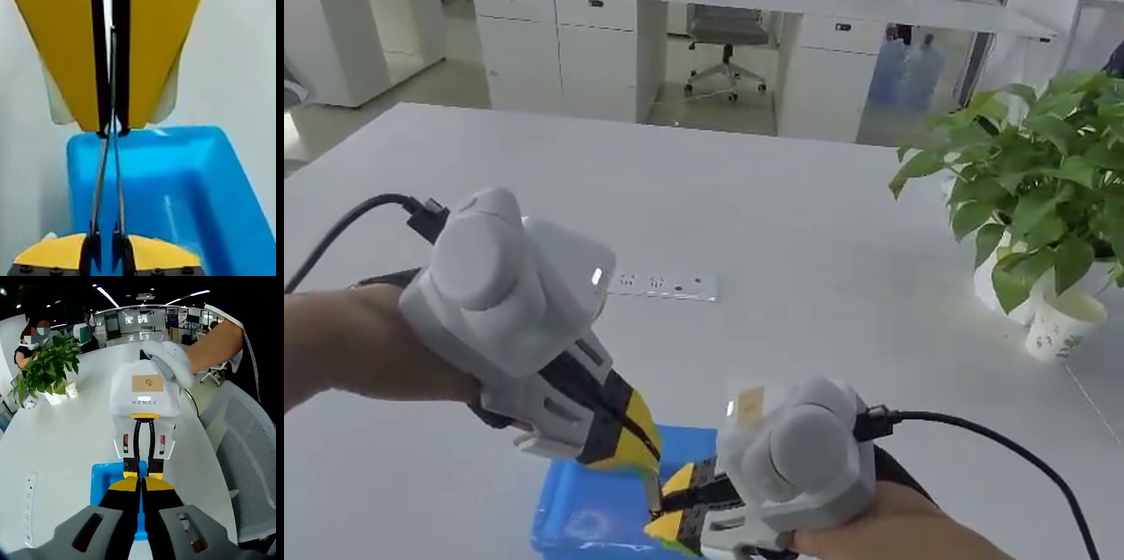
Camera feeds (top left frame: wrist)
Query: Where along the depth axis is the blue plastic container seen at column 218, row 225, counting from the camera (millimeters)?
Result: 221
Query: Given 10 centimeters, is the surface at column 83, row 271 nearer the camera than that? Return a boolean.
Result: True
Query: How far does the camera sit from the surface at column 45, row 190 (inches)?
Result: 8.9
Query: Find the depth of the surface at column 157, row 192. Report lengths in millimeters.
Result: 240
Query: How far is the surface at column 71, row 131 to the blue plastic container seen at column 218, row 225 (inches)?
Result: 6.2
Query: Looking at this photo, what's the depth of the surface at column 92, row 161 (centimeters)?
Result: 21.2
